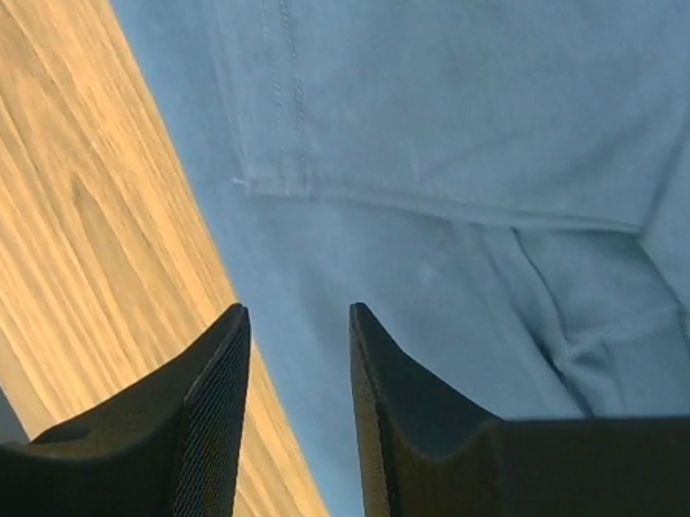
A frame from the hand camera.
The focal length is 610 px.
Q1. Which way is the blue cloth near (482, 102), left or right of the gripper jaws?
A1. Right!

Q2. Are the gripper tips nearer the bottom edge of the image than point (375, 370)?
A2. No.

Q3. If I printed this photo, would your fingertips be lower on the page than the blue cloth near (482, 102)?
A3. Yes.

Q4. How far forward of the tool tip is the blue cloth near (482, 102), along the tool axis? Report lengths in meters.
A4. 0.048 meters more.

